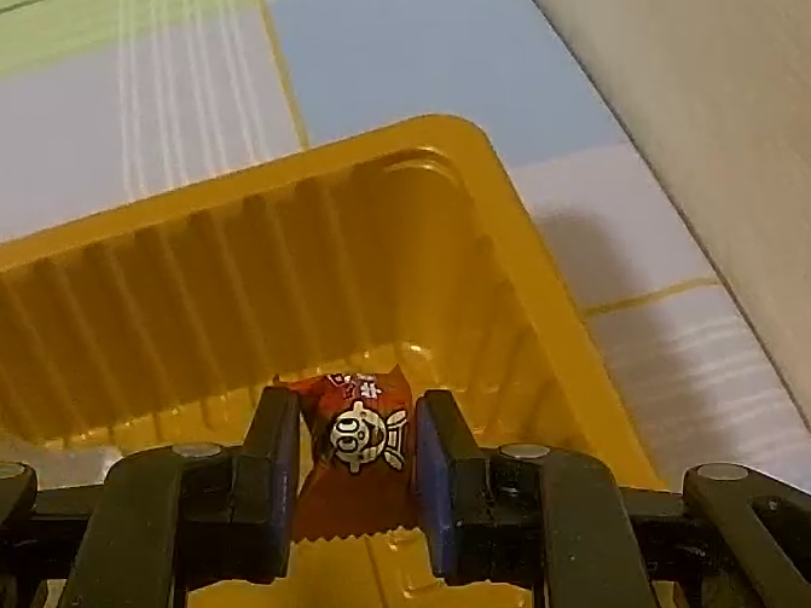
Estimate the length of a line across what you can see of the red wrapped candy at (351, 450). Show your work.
Real size: about 2.5 cm
Opposite edges: (349, 374), (355, 535)
Apparent size = sqrt((355 - 349)^2 + (535 - 374)^2) = 161 px
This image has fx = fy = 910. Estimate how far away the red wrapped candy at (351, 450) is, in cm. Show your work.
Distance = focal length * real size / apparent size = 910 * 2.5 / 161 = 14.1 cm
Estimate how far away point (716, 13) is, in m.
0.244
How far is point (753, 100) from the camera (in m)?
0.235
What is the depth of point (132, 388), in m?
0.275
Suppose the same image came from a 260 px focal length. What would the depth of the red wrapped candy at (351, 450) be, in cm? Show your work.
Distance = focal length * real size / apparent size = 260 * 2.5 / 161 = 4.0 cm
